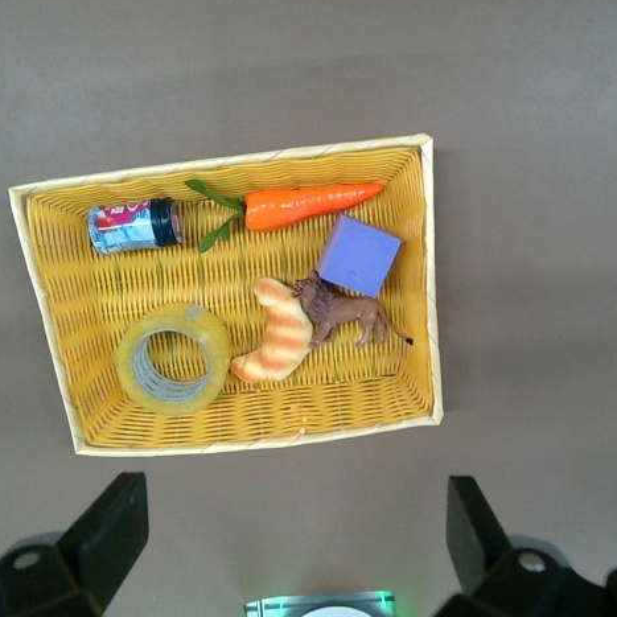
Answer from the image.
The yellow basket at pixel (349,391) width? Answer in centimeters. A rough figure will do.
38
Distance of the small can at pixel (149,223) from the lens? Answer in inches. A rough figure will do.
19
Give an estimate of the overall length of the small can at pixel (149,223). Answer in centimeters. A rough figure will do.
9
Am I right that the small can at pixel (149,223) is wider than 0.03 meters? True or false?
true
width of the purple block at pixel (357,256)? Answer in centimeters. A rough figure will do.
6
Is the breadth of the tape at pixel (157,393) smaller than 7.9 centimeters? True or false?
false
